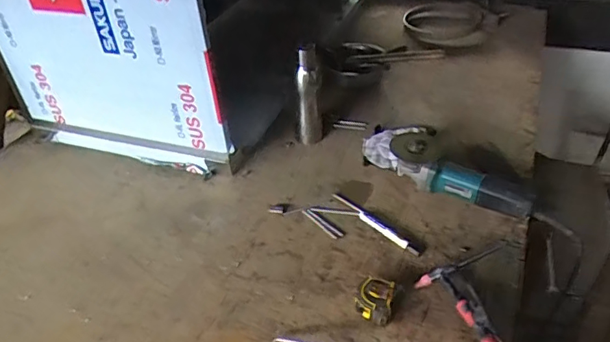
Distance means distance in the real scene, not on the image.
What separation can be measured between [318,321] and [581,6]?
6.362 ft

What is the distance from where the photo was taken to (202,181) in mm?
1069

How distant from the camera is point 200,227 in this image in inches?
38.17

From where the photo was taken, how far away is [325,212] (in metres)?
0.99

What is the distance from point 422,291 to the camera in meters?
0.83

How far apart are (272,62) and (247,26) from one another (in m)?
0.13

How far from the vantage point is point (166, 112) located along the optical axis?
1033mm

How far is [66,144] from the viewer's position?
1229mm

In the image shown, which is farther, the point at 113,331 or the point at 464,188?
the point at 464,188

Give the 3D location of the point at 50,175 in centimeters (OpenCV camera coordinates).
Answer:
(-57.4, 1.0, 111.4)

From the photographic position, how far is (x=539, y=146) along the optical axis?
207.7 cm

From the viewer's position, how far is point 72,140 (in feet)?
4.06

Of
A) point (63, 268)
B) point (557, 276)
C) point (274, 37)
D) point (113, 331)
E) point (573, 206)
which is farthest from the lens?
point (274, 37)

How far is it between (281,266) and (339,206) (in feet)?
0.62

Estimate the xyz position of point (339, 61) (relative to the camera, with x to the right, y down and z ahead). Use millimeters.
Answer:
(91, -291, 1312)

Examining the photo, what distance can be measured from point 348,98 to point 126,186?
624 millimetres

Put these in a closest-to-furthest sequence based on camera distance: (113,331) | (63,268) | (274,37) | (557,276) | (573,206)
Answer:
1. (113,331)
2. (63,268)
3. (557,276)
4. (573,206)
5. (274,37)

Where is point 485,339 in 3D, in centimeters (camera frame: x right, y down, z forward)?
(26.7, 25.0, 72.8)

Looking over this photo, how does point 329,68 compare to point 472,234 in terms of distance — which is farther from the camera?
point 329,68

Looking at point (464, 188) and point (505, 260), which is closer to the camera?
point (505, 260)

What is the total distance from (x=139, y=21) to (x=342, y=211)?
52.7 centimetres

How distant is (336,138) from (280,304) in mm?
467

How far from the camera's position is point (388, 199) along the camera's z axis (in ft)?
3.32
